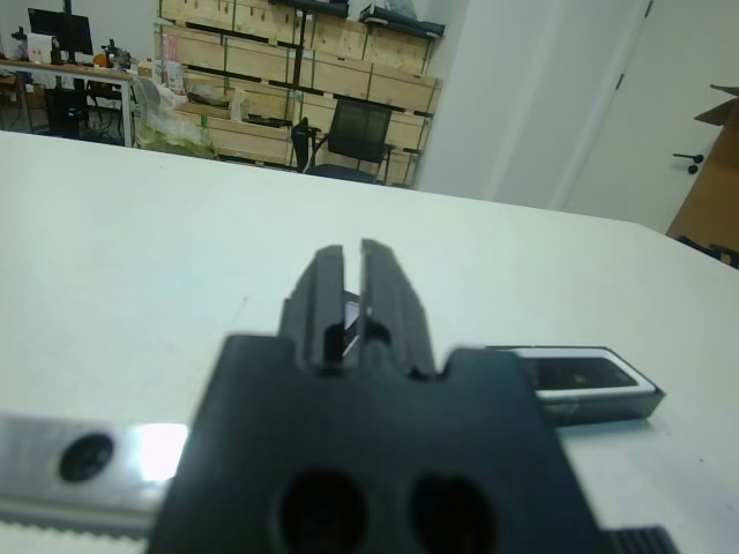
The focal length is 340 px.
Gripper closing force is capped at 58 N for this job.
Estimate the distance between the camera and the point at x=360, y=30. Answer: 2.86 meters
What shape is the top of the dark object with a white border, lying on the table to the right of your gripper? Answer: Its top is roughly rectangular.
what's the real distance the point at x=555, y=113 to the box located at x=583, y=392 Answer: 3.32 meters
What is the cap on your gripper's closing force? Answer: The closing force is capped at 58 N.
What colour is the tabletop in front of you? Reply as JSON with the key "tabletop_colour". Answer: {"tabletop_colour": "white"}
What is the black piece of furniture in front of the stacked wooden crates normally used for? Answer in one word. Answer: Sitting
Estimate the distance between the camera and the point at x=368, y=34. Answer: 2.88 meters
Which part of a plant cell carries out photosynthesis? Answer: The chloroplast
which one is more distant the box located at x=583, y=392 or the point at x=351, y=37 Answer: the point at x=351, y=37
